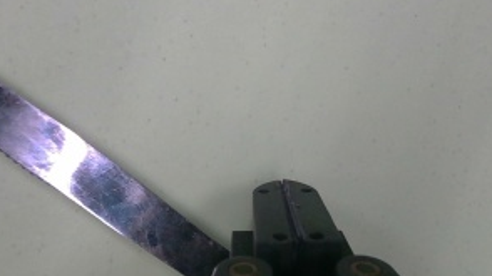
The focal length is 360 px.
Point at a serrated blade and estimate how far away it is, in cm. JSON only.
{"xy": [66, 161], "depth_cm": 10.6}
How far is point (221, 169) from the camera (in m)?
0.114
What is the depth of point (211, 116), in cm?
11.4
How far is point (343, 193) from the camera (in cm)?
12.1
